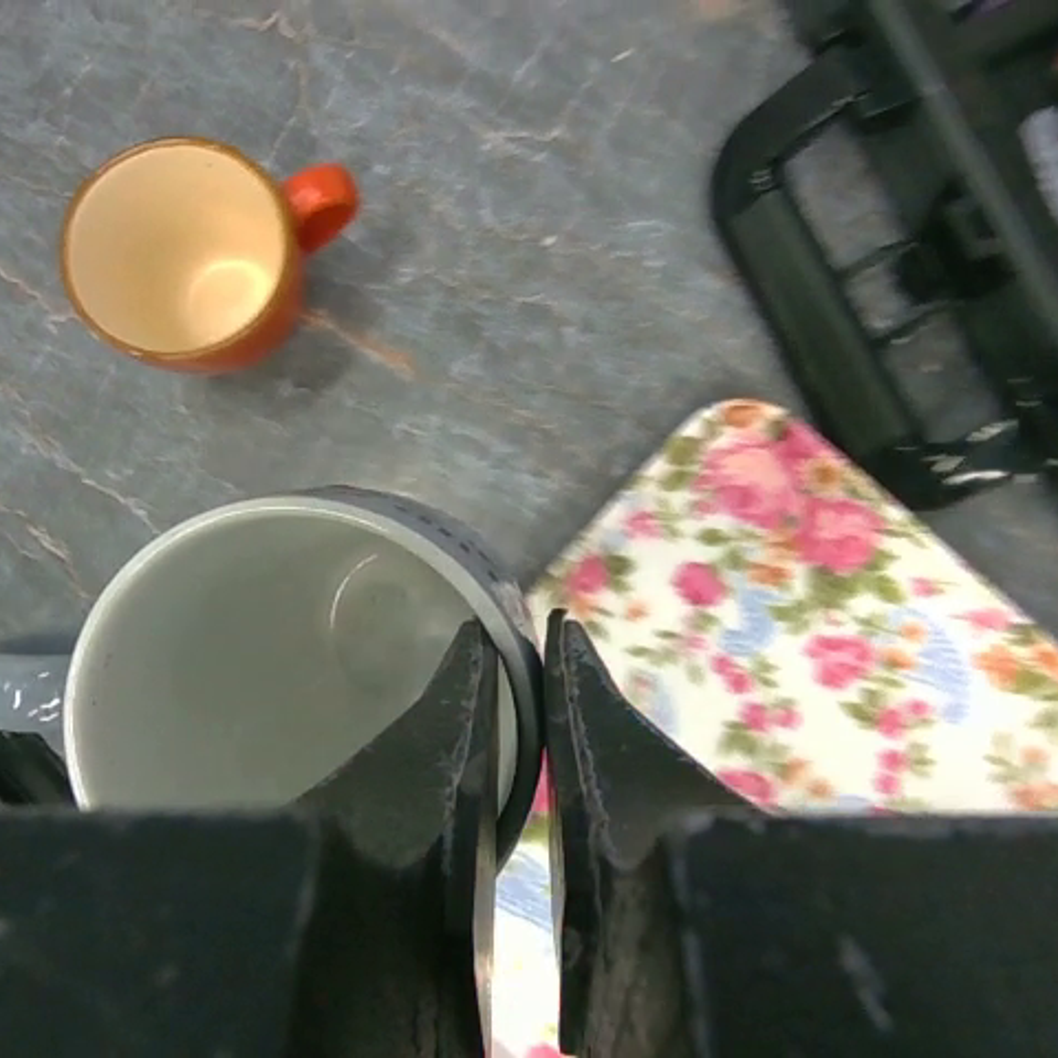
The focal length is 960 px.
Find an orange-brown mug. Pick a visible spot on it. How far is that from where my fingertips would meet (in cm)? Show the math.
Where the fingertips would meet: at (525, 639), depth ≈ 15.0 cm
Orange-brown mug: at (192, 236), depth ≈ 29.1 cm
Ahead = object depth - fingertip depth = 29.1 - 15.0 = 14.1 cm
Right of the fingertips ≈ -10.3 cm
Down from the fingertips ≈ -10.7 cm
Straight-line distance = √(ahead² + right² + down²) = √(14.1² + (-10.3)² + (-10.7)²) = 20.5 cm
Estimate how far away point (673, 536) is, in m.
0.305
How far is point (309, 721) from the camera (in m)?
0.174
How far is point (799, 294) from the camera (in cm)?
29.8
